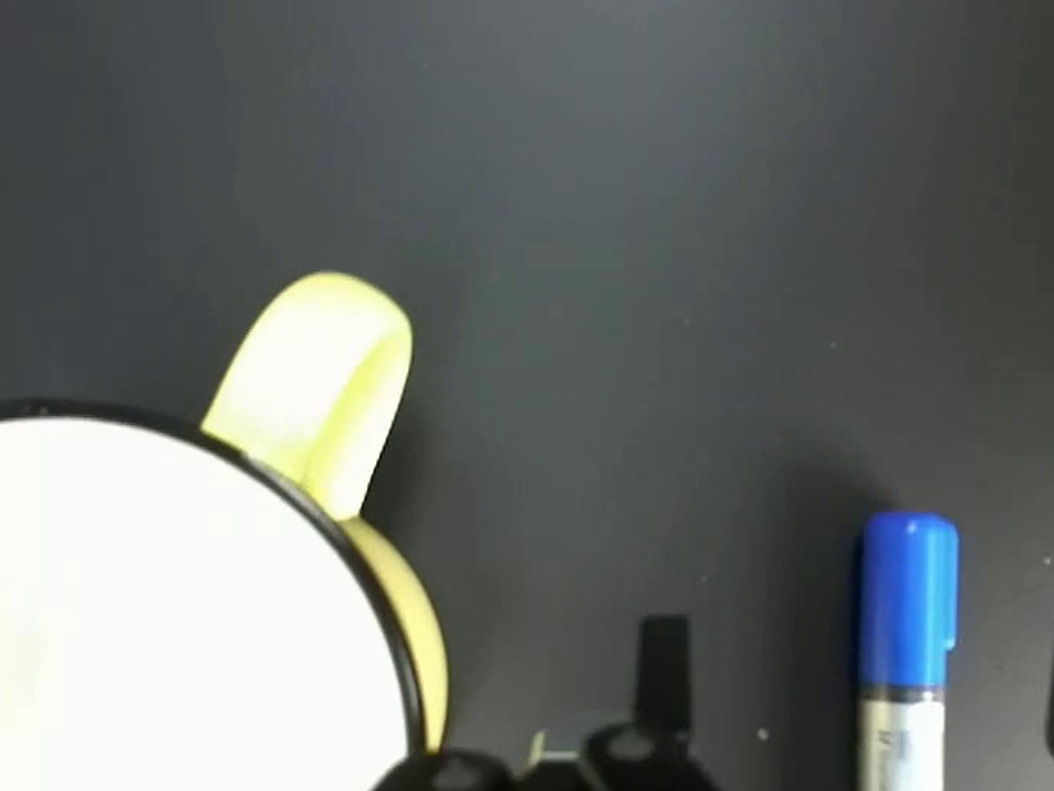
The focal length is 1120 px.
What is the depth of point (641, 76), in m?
0.24
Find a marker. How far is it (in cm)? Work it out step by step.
Location: (907, 608)
Edge pixels: (858, 718), (944, 720)
Size in pixels = √((944 − 858)² + (720 − 718)²) = 86 px
Actual size ≈ 1.8 cm
Distance = focal length × actual size / size in pixels = 1120 × 1.8 / 86 = 23.4 cm
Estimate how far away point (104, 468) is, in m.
0.15
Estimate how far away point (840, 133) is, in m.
0.24
